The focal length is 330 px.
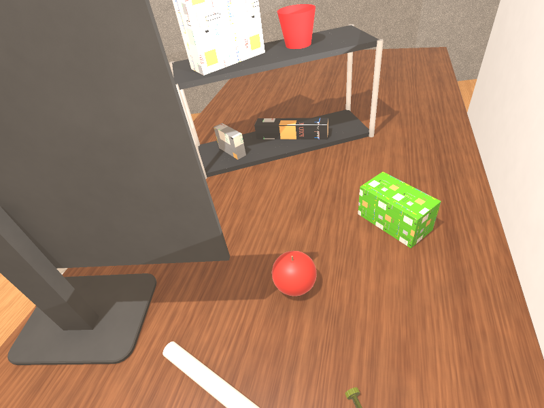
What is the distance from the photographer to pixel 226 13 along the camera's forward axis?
693mm

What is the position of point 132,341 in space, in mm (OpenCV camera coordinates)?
(-228, 225, 546)

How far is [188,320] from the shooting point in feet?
1.879

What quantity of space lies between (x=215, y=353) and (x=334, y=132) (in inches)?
26.17

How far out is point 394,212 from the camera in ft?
2.028

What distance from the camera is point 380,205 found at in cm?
63.9

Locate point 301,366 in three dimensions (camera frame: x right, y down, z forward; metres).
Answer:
(0.044, 0.241, 0.495)

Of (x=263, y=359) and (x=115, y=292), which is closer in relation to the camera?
(x=263, y=359)

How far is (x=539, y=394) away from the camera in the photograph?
433 mm

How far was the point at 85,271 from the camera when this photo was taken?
0.684 meters

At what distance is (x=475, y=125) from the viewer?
1.377 metres

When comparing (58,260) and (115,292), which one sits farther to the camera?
(115,292)

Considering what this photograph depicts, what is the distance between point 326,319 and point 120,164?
38.8 centimetres

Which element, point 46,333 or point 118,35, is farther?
point 46,333

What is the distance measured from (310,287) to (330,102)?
0.748 meters

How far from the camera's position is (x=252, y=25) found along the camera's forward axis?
74.2 centimetres

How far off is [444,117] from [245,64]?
23.55 inches
